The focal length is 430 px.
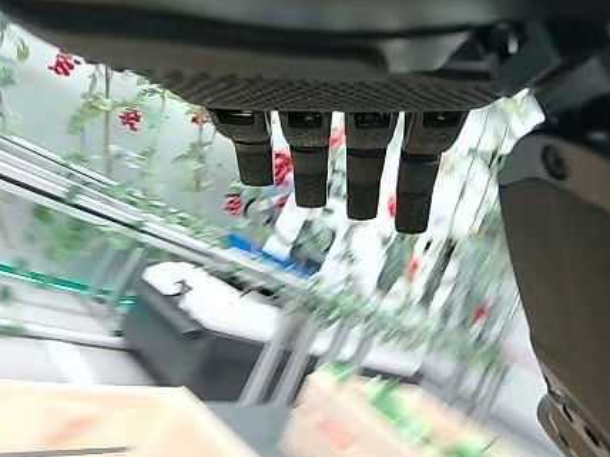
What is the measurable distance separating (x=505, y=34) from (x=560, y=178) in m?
0.02

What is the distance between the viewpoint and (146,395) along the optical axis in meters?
0.44

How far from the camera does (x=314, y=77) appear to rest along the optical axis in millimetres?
61

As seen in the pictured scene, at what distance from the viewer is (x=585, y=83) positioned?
54 mm

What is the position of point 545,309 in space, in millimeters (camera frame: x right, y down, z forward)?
(46, 16, 80)

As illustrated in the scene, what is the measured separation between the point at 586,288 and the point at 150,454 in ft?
1.53

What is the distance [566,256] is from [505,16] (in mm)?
41

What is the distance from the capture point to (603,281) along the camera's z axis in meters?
0.07

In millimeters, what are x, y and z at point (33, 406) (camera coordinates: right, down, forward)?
(-227, 149, 371)

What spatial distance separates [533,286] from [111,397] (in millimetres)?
434

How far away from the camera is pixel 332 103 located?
0.07 metres

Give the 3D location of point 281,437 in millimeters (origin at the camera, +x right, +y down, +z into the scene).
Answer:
(-42, 377, 771)

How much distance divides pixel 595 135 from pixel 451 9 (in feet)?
0.09

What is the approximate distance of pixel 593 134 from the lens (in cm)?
5.7

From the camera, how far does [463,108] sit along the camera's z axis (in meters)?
0.07

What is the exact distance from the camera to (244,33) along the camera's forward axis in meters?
0.05

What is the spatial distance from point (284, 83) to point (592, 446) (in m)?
0.10

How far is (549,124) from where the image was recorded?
0.06 meters
